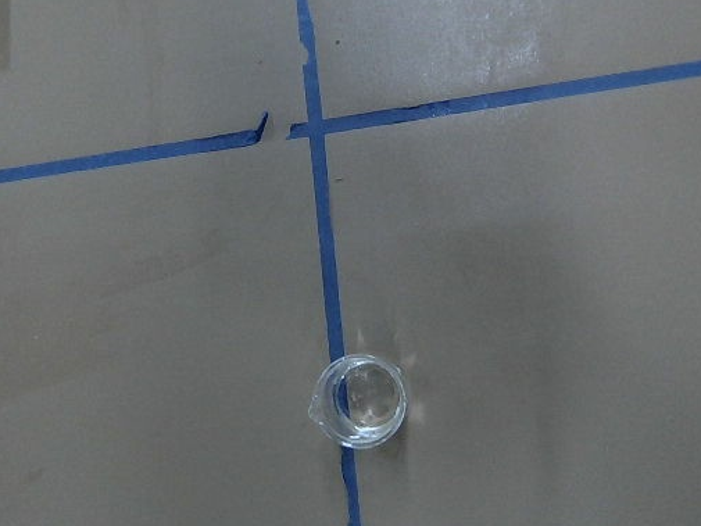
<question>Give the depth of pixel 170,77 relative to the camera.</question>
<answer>roughly 45.3 cm</answer>
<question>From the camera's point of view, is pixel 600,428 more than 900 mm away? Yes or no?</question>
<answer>no</answer>
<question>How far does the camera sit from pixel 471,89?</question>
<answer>roughly 41.7 cm</answer>
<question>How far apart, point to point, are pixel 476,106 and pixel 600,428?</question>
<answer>roughly 21.5 cm</answer>
